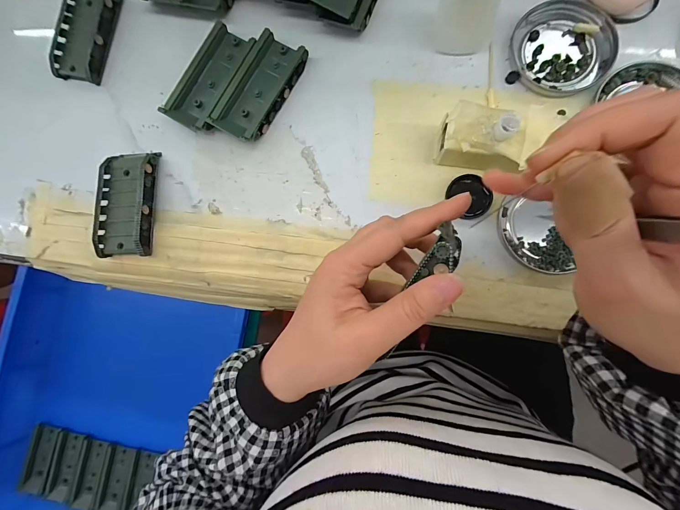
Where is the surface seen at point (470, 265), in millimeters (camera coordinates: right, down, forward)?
(107, 9, 251)

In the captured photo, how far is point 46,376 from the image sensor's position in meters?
0.52

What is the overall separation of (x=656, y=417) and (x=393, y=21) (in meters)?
0.33

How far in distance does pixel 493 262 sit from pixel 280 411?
195mm

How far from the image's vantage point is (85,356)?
0.54 m

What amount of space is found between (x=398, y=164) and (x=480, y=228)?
0.282 ft

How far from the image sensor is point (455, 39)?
255 millimetres

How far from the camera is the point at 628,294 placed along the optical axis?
12.1cm

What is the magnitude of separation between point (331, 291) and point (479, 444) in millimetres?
127

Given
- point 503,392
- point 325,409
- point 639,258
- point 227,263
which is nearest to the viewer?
point 639,258

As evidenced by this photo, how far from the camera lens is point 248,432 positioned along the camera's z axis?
0.19 m

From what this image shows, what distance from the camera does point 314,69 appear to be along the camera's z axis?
0.905 ft

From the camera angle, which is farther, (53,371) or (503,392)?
(53,371)

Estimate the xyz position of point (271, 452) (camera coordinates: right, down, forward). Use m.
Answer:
(-0.043, 0.124, 0.193)

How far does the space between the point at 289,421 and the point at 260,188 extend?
0.618 feet

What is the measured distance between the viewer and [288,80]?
272mm

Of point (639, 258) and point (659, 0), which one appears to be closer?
point (639, 258)

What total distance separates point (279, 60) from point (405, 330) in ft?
0.84

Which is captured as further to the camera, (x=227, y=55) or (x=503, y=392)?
(x=503, y=392)

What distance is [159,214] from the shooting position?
27.8 cm

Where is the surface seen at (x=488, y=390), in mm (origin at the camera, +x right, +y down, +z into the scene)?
(176, 160, 364)

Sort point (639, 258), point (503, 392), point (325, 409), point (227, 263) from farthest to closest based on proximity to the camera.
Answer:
point (503, 392)
point (227, 263)
point (325, 409)
point (639, 258)

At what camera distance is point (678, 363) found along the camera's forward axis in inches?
5.46
